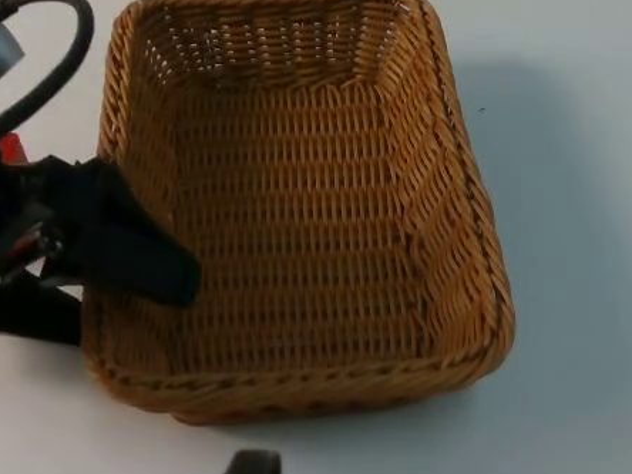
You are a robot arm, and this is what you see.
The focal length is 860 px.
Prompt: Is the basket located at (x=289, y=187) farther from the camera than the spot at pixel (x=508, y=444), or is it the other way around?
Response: The basket located at (x=289, y=187), I'd say.

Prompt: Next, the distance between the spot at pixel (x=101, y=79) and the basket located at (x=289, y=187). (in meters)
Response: Estimated: 0.169 m.

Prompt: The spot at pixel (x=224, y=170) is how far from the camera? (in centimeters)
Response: Approximately 55.5 cm.

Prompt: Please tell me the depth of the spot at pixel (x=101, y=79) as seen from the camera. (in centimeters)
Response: 61.4 cm.

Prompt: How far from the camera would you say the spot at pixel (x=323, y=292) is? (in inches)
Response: I'd estimate 19.4 in.

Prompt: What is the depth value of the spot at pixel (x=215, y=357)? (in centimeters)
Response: Approximately 46.5 cm.

